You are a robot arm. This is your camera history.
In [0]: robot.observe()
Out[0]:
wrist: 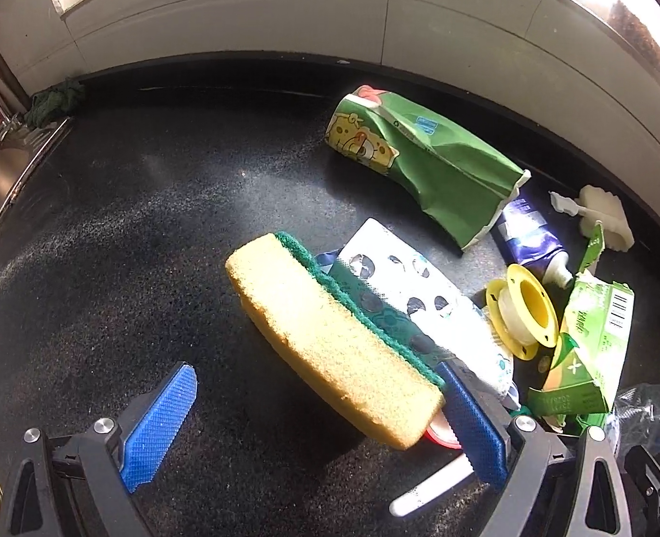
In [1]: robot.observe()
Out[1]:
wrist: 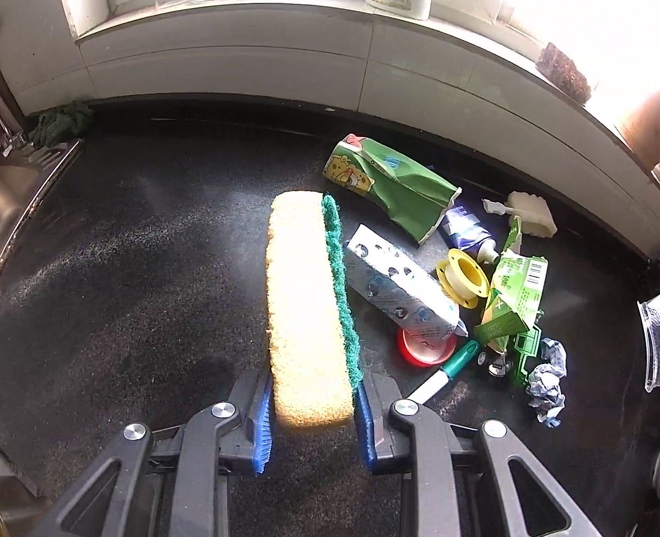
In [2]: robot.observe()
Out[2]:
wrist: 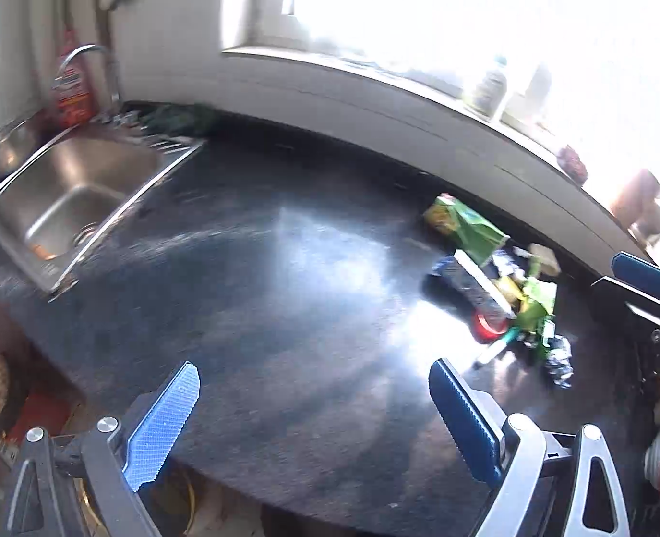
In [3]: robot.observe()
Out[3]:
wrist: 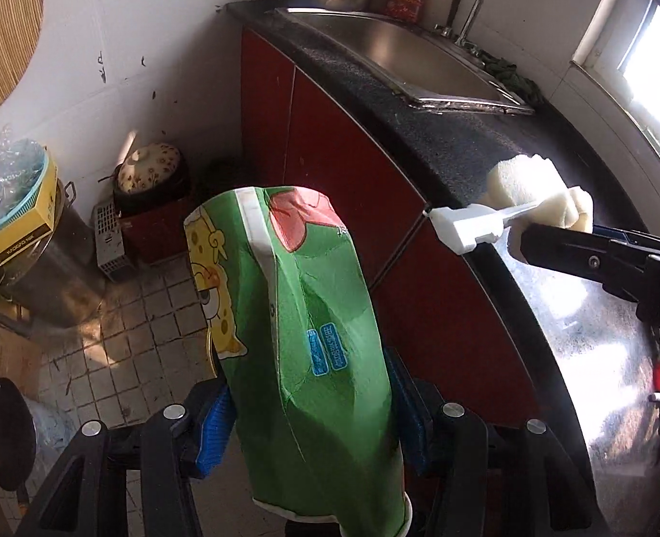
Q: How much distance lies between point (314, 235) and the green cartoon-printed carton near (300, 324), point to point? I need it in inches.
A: Approximately 1.1 inches
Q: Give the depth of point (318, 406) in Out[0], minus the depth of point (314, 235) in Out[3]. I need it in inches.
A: 2.1 inches
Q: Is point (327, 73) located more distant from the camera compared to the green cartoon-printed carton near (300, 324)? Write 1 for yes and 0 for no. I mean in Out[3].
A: 1
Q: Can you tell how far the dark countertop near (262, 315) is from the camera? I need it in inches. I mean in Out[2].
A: Approximately 12.3 inches
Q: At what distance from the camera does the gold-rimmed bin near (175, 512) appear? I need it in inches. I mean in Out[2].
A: Approximately 16.9 inches
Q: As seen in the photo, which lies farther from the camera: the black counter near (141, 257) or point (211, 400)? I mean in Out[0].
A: The black counter near (141, 257)
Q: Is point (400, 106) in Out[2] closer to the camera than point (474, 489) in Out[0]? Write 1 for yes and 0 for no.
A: 0
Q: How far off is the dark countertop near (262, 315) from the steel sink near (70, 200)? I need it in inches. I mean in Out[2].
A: Approximately 28.0 inches
